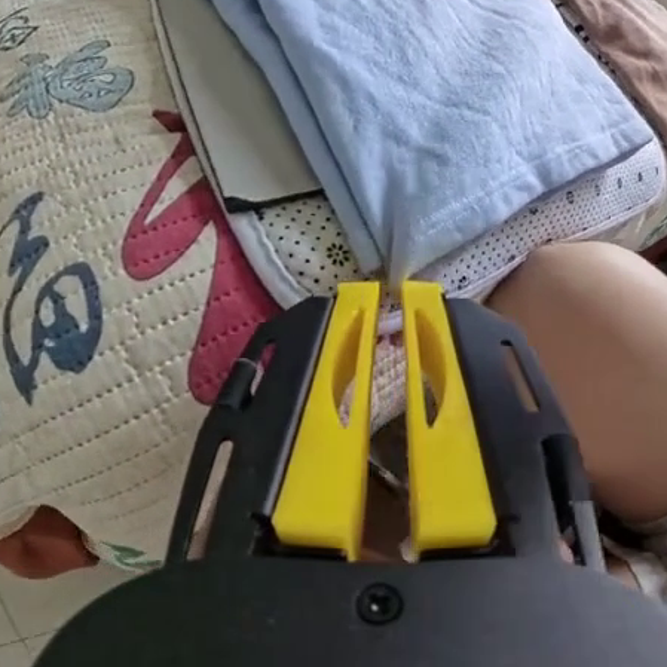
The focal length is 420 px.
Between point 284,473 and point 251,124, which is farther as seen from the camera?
point 251,124

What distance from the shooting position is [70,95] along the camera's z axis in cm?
21.6

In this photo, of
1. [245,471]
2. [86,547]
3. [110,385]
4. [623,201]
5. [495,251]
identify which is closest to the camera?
[245,471]

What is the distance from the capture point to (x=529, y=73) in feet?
0.91

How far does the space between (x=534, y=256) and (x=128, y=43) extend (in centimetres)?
34.9

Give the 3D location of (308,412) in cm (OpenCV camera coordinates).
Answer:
(-0.5, 1.6, 8.6)

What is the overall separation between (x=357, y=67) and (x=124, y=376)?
223 millimetres

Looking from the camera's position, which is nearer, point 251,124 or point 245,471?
point 245,471

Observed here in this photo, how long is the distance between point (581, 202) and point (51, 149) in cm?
40.9

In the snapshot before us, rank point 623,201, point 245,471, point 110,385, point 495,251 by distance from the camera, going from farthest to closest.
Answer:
point 623,201
point 495,251
point 110,385
point 245,471

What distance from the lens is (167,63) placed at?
24.5 cm

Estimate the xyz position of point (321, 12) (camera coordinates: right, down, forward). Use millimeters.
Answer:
(-15, -224, 240)

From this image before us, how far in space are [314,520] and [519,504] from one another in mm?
34

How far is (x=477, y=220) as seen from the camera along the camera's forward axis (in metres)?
0.22

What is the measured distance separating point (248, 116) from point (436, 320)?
7.81 inches

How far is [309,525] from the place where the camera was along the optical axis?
67 millimetres

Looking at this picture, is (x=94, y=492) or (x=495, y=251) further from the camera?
(x=495, y=251)

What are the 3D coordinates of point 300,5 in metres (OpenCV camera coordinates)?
(-0.031, -0.227, 0.235)

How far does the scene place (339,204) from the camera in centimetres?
21.9

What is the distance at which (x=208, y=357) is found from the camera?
188 millimetres

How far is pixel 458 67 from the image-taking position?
25.7 centimetres

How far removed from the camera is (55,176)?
0.20 m

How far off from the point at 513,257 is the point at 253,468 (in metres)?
0.27
